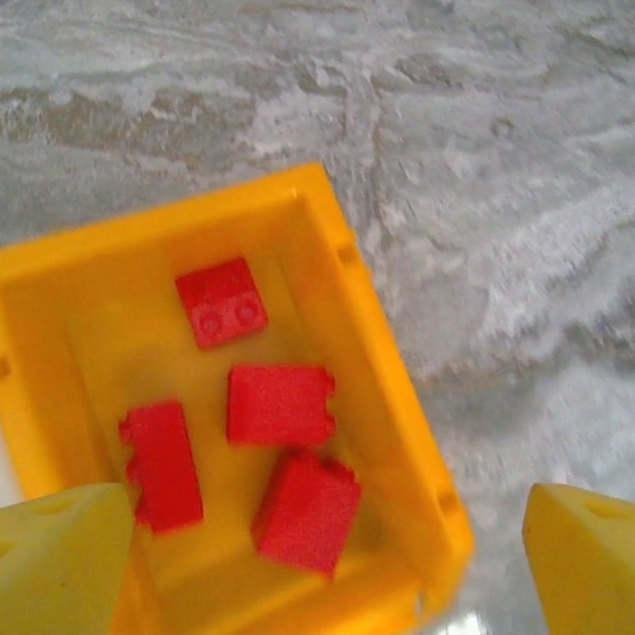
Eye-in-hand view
Along the tool's pointing axis, how far past the tip is the orange bin near 386,384?
Answer:
7.7 centimetres
Based on this wrist cam shot, is the orange bin near 386,384 left of where the TCP is now? True or false?
Answer:
false
